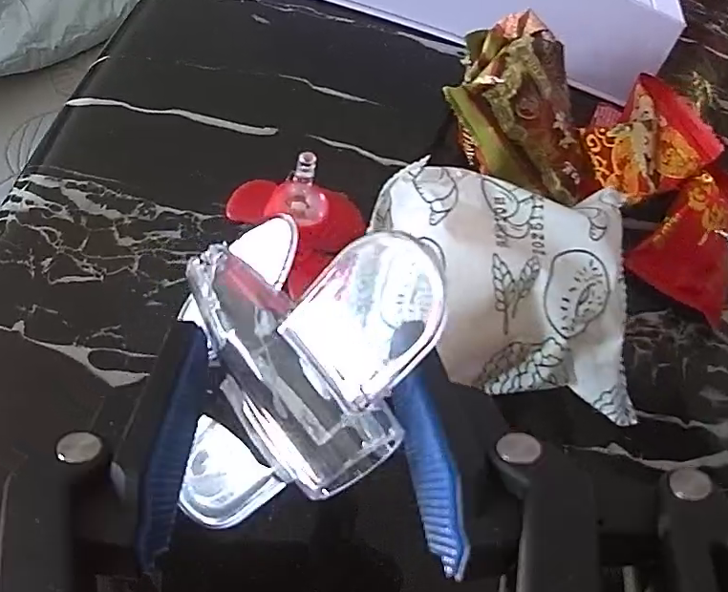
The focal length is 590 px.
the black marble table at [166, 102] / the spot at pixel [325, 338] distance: 6 in
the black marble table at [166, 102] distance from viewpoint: 9 in
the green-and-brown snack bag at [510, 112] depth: 7 in
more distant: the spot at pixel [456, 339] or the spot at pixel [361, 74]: the spot at pixel [361, 74]
